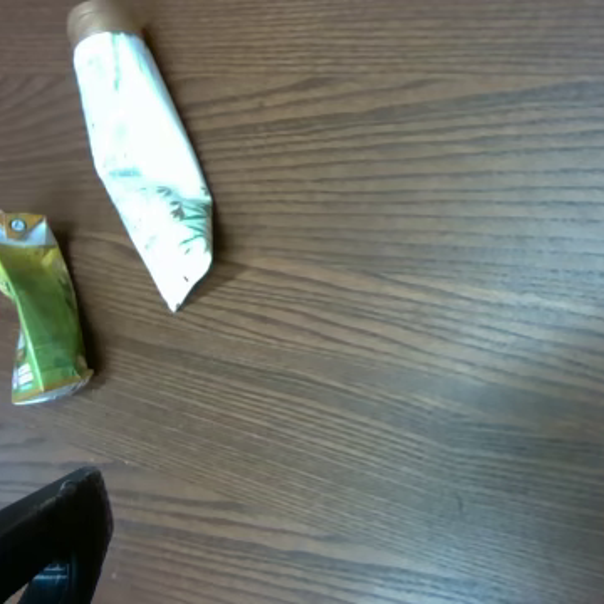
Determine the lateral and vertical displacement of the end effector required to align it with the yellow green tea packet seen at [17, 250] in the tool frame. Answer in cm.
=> left 24.6 / down 5.4
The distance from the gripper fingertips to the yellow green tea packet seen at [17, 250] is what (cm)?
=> 37.8
